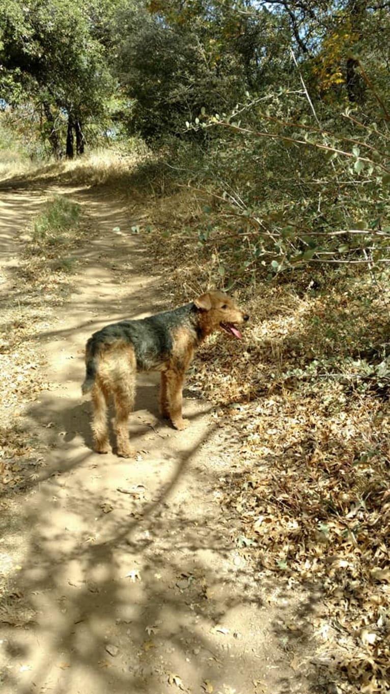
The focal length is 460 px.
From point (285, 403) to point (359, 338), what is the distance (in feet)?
3.72

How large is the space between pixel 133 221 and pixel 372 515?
11.1 meters

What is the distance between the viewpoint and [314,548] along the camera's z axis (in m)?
3.46

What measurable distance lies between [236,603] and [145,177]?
14.8m

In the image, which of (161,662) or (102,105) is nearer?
(161,662)

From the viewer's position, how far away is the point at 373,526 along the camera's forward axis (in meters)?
3.43

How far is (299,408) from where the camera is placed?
4852mm

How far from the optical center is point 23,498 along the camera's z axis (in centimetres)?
399

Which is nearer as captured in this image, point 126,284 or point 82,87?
point 126,284

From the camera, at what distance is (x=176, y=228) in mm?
11016

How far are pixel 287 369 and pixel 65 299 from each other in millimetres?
4592

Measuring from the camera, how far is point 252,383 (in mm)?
5543

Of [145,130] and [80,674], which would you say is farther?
[145,130]

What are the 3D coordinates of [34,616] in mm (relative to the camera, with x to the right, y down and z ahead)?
(-1042, 1745, 3010)

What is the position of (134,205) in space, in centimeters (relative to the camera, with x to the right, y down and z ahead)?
(-191, -446, 1466)

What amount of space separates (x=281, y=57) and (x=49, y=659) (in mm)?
11551

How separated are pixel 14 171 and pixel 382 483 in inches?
1109

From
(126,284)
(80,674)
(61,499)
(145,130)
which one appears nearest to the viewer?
(80,674)

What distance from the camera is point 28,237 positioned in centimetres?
1199

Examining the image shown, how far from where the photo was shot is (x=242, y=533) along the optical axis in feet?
12.3

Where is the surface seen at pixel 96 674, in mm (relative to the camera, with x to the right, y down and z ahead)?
(-583, 1937, 2744)

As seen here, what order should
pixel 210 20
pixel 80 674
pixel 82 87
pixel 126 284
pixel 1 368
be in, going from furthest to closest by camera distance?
pixel 82 87, pixel 210 20, pixel 126 284, pixel 1 368, pixel 80 674

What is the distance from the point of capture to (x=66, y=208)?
13.8 meters
